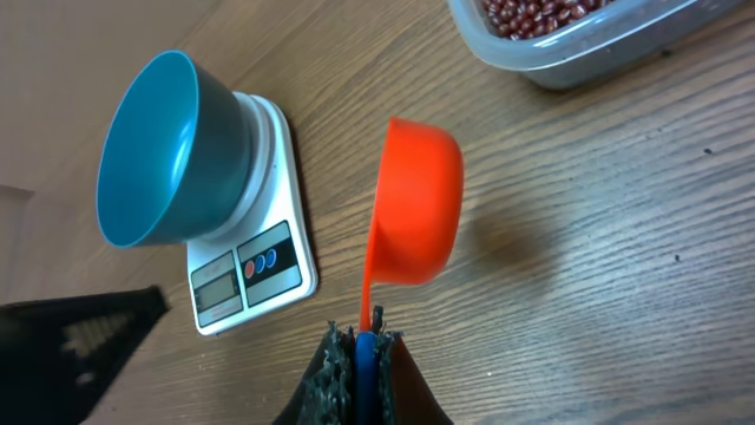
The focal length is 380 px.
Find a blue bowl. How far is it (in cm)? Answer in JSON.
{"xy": [161, 171], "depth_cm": 38.8}
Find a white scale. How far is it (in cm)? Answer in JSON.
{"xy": [253, 273], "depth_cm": 32.8}
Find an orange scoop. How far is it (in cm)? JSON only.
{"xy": [420, 178], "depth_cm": 12.5}
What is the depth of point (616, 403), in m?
0.183
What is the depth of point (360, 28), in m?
0.343
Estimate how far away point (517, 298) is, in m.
0.219
